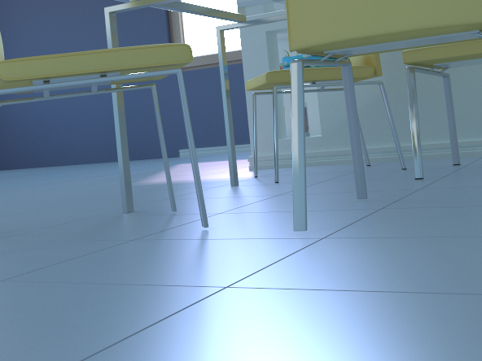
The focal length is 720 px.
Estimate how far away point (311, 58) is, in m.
2.62
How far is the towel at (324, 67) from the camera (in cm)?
264.4
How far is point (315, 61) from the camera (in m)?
2.63
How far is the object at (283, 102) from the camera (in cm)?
353.8
